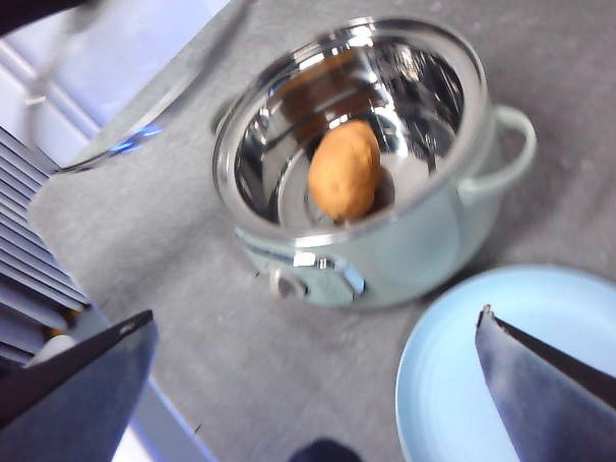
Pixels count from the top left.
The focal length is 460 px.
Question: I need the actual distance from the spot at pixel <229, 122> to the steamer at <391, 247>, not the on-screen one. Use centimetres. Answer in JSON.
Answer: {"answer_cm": 21.0}

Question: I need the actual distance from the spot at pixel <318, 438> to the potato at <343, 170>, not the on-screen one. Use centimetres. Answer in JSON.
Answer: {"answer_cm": 22.7}

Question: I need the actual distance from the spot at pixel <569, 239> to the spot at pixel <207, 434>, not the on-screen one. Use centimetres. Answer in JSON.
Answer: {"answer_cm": 36.6}

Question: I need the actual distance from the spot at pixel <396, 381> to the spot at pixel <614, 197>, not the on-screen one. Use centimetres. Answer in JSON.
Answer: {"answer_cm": 24.5}

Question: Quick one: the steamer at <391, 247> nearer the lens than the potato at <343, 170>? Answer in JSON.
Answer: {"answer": true}

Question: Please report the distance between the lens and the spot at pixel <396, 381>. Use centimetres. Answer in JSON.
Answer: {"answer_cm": 36.1}

